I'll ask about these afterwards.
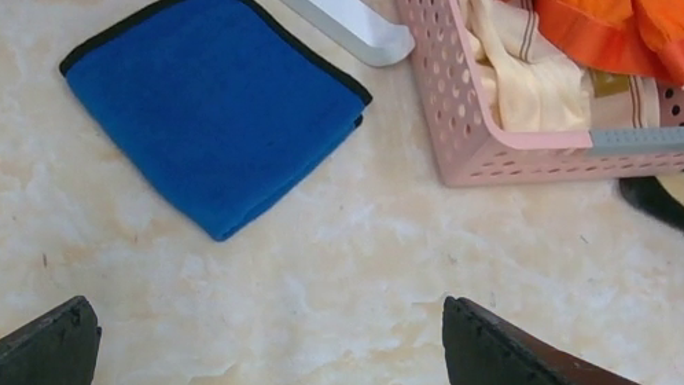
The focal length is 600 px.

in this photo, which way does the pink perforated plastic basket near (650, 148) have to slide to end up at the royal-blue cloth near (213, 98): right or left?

left

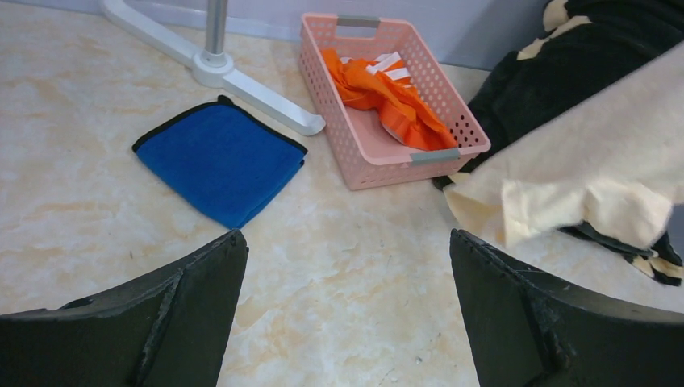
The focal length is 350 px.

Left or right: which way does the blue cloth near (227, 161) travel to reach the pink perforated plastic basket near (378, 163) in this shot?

right

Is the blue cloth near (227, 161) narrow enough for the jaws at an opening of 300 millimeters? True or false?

true

